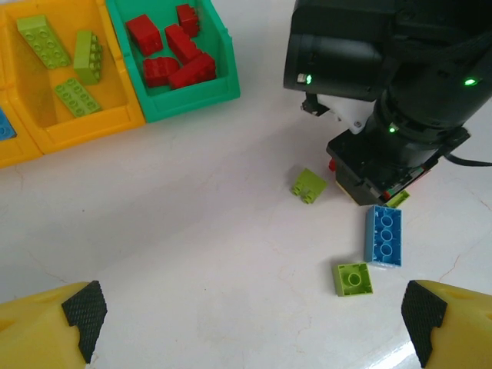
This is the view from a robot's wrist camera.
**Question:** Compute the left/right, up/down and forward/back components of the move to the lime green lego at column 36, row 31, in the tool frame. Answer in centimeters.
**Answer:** left: 25.8 centimeters, then up: 8.2 centimeters, then forward: 33.6 centimeters

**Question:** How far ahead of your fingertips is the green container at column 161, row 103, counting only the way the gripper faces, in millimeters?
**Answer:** 292 millimeters

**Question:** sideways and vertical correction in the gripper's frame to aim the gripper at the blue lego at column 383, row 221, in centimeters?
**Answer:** right: 15.3 centimeters, then down: 11.4 centimeters

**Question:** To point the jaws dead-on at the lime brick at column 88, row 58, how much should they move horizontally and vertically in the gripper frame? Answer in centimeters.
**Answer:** left: 20.6 centimeters, then up: 5.2 centimeters

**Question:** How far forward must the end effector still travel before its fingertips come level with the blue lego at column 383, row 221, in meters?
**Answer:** 0.223 meters

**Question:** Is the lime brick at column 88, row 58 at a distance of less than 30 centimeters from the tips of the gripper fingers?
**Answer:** no

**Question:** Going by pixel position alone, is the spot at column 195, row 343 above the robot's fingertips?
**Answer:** no

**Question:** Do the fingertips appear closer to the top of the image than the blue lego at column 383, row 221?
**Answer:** no

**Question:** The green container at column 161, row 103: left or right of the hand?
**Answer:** left

